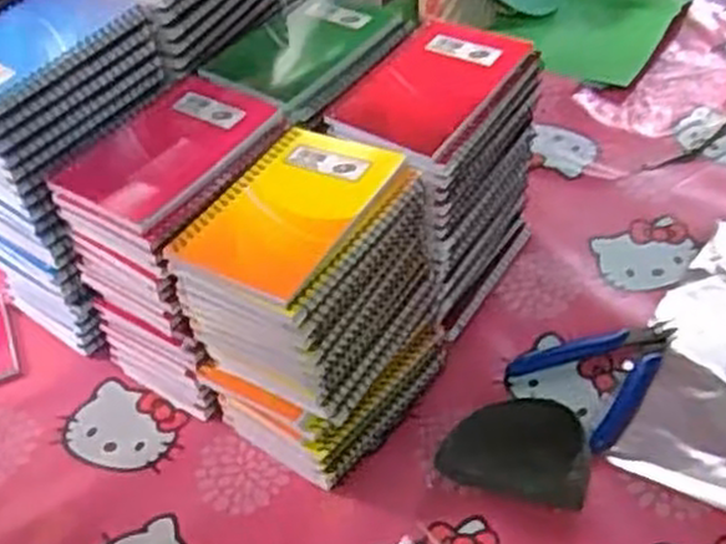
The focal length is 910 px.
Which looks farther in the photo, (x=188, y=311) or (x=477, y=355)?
(x=477, y=355)

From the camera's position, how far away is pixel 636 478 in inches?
22.54

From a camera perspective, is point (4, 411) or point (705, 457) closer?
point (705, 457)

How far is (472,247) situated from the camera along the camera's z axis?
2.127ft

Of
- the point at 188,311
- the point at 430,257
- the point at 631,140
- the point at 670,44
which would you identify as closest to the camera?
the point at 188,311

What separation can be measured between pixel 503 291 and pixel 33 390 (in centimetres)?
35.5

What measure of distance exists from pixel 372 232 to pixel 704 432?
0.856ft

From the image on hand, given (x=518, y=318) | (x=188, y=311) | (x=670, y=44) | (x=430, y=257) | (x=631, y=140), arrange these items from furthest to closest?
(x=670, y=44) > (x=631, y=140) > (x=518, y=318) > (x=430, y=257) > (x=188, y=311)

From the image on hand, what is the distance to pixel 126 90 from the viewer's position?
597mm

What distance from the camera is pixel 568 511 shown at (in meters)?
0.561

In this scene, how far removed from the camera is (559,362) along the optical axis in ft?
2.091

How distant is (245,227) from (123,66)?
159 millimetres

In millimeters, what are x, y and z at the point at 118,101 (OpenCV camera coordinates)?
(-161, -112, 596)

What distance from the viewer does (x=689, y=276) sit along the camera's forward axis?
2.259 feet

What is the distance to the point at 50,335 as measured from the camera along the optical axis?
68.6cm

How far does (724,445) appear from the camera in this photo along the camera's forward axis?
0.581 metres

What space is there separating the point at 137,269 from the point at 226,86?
0.150 metres

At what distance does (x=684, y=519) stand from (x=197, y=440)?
0.314m

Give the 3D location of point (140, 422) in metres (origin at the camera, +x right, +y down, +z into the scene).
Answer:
(-0.154, 0.104, 0.623)

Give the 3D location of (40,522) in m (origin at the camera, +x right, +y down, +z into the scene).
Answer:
(-0.206, 0.160, 0.571)

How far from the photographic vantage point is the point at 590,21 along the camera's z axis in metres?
0.942

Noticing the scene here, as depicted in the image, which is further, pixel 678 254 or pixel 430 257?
pixel 678 254

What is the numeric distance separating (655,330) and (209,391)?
315 millimetres
